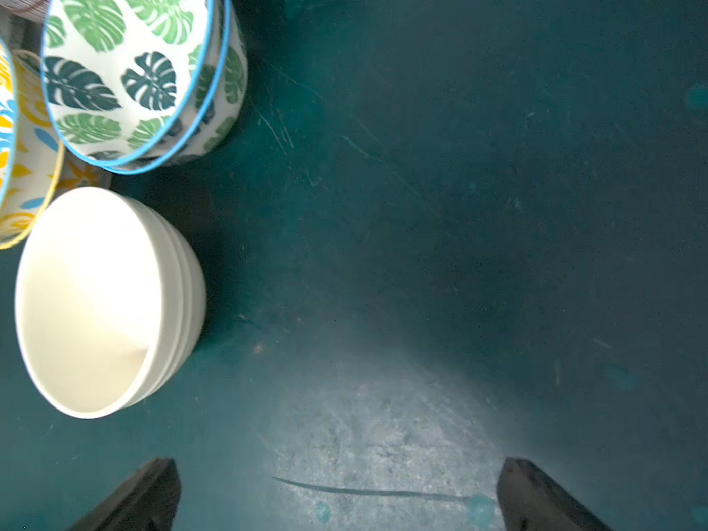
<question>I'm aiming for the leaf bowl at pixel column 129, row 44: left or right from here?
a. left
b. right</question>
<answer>a. left</answer>
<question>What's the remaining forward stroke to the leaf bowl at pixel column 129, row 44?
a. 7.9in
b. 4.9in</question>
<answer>a. 7.9in</answer>
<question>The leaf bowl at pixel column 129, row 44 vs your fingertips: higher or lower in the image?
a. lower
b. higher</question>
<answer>b. higher</answer>
